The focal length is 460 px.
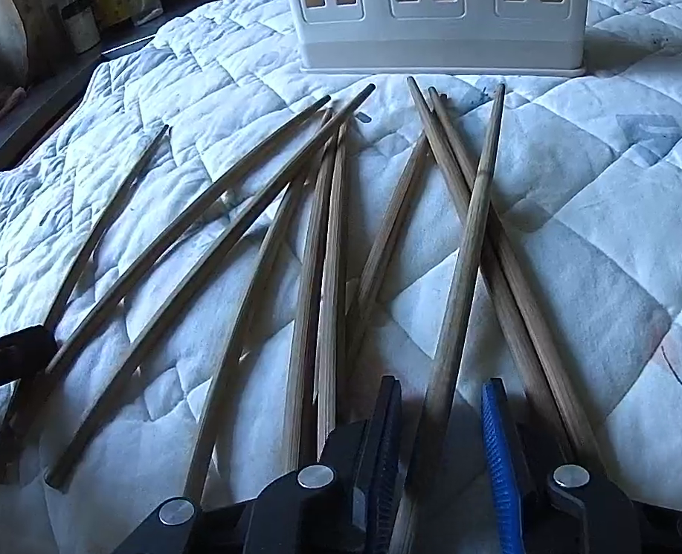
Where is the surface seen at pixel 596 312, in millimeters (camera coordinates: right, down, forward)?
(82, 12, 132)

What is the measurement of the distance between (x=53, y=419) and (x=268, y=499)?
136 mm

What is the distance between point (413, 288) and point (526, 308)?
40mm

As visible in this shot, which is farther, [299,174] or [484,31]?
[484,31]

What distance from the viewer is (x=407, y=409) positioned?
12.7cm

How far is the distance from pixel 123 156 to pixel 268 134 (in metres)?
0.117

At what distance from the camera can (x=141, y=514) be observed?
123mm

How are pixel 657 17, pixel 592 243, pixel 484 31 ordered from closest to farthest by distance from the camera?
pixel 592 243, pixel 484 31, pixel 657 17

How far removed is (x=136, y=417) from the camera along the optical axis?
0.148 metres

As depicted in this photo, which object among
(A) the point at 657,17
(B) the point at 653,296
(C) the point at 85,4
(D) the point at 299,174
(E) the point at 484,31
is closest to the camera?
(B) the point at 653,296

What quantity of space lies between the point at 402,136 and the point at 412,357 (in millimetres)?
124

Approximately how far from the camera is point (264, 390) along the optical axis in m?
0.142

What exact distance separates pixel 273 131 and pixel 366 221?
0.100 metres

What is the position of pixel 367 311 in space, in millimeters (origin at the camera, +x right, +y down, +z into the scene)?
(9, 11, 153)

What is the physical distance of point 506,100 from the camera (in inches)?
8.95

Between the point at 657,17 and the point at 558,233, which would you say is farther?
the point at 657,17

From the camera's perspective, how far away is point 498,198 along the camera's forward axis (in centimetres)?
17.7

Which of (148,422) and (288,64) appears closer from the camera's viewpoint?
(148,422)

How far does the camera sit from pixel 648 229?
0.148m

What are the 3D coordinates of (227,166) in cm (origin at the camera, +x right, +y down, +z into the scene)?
(-6.2, -5.7, 23.4)

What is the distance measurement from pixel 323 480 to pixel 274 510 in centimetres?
1.2

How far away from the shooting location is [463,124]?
0.706 feet

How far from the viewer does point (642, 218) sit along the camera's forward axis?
0.498 ft
